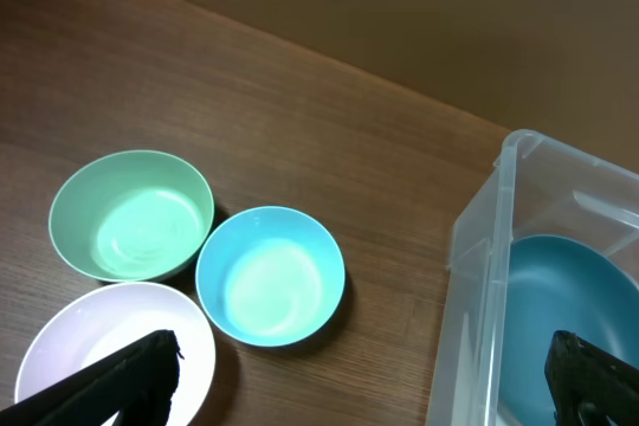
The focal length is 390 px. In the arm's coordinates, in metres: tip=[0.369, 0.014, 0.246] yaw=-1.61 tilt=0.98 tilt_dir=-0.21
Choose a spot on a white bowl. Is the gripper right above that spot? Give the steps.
White bowl: pixel (126, 309)
Where the gripper would land: (287, 401)
Offset right in the image: about -0.133 m
Offset up in the image: about 0.061 m
Image right, in the arm's axes = (cos(yaw), sin(yaw)) = (cos(-1.61), sin(-1.61)) = (-0.039, -0.999)
Image up, in the arm's axes = (-sin(yaw), cos(yaw)) = (0.999, -0.039)
Move = offset right * image right + offset up * image up = -0.133 * (-0.039, -0.999) + 0.061 * (0.999, -0.039) = (0.066, 0.130) m
Target = tip + move = (0.369, 0.014) + (0.066, 0.130) = (0.435, 0.144) m
Distance to move = sqrt(0.066^2 + 0.130^2) = 0.146 m
Lined up (within 0.02 m)? 0.146 >= 0.02, so no
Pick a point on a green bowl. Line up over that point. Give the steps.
Green bowl: pixel (131, 214)
Where the gripper would land: (287, 401)
Offset right in the image: about -0.159 m
Offset up in the image: about 0.153 m
Image right, in the arm's axes = (cos(yaw), sin(yaw)) = (cos(-1.61), sin(-1.61)) = (-0.039, -0.999)
Image up, in the arm's axes = (-sin(yaw), cos(yaw)) = (0.999, -0.039)
Move = offset right * image right + offset up * image up = -0.159 * (-0.039, -0.999) + 0.153 * (0.999, -0.039) = (0.159, 0.153) m
Target = tip + move = (0.369, 0.014) + (0.159, 0.153) = (0.528, 0.167) m
Distance to move = sqrt(0.159^2 + 0.153^2) = 0.221 m
Lined up before moving (within 0.02 m)? 0.221 >= 0.02, so no
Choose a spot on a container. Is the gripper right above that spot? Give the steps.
Container: pixel (557, 193)
Where the gripper would land: (287, 401)
Offset right in the image: about 0.241 m
Offset up in the image: about 0.186 m
Image right, in the arm's axes = (cos(yaw), sin(yaw)) = (cos(-1.61), sin(-1.61)) = (-0.039, -0.999)
Image up, in the arm's axes = (-sin(yaw), cos(yaw)) = (0.999, -0.039)
Move = offset right * image right + offset up * image up = 0.241 * (-0.039, -0.999) + 0.186 * (0.999, -0.039) = (0.176, -0.248) m
Target = tip + move = (0.369, 0.014) + (0.176, -0.248) = (0.545, -0.234) m
Distance to move = sqrt(0.176^2 + (-0.248)^2) = 0.304 m
Lined up (within 0.02 m)? 0.304 >= 0.02, so no
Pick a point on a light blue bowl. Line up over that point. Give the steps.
Light blue bowl: pixel (271, 271)
Where the gripper would land: (287, 401)
Offset right in the image: about -0.025 m
Offset up in the image: about 0.110 m
Image right, in the arm's axes = (cos(yaw), sin(yaw)) = (cos(-1.61), sin(-1.61)) = (-0.039, -0.999)
Image up, in the arm's axes = (-sin(yaw), cos(yaw)) = (0.999, -0.039)
Move = offset right * image right + offset up * image up = -0.025 * (-0.039, -0.999) + 0.110 * (0.999, -0.039) = (0.111, 0.021) m
Target = tip + move = (0.369, 0.014) + (0.111, 0.021) = (0.480, 0.035) m
Distance to move = sqrt(0.111^2 + 0.021^2) = 0.113 m
Lined up before moving (within 0.02 m)? 0.113 >= 0.02, so no
